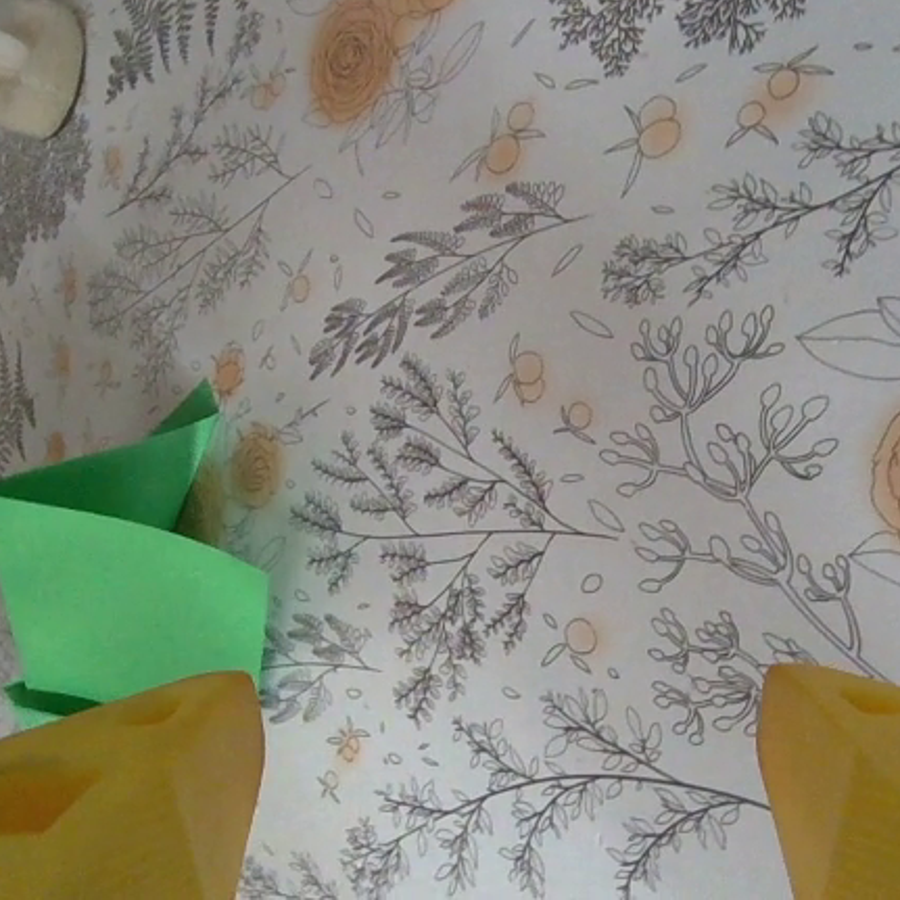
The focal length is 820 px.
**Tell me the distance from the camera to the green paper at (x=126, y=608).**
0.268m

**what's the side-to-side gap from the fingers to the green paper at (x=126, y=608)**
left: 0.124m

